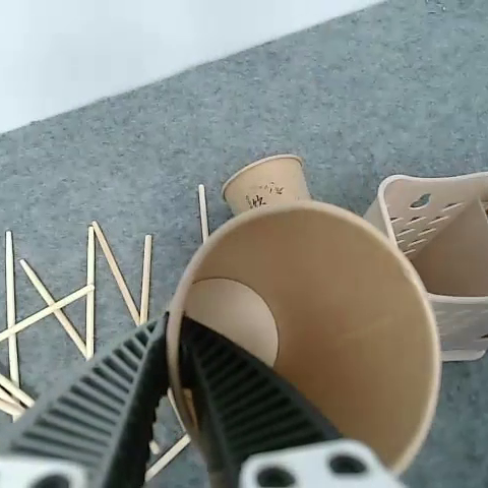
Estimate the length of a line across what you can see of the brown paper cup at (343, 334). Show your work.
Physical size ≈ 7.0 cm
Endpoints: (170, 307), (438, 349)
Size in the image = √((438 − 170)² + (349 − 307)²) = 271 px
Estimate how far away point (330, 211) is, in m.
0.122
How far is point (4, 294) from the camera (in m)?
0.377
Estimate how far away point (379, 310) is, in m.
0.135
